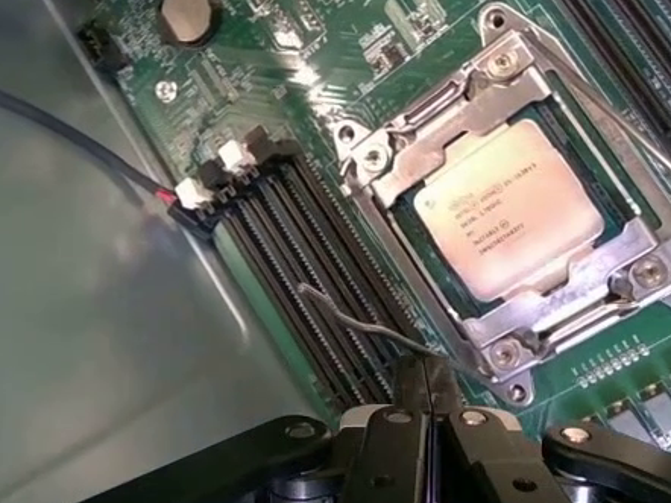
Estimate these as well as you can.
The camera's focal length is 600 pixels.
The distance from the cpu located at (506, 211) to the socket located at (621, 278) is 0.04 metres.
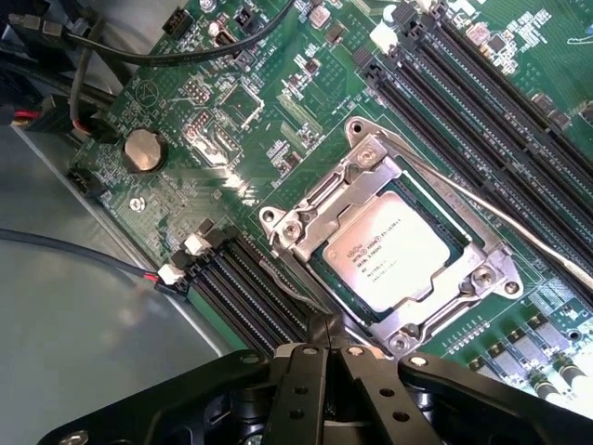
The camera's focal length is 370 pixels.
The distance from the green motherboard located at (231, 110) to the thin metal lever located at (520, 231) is 0.13 metres.
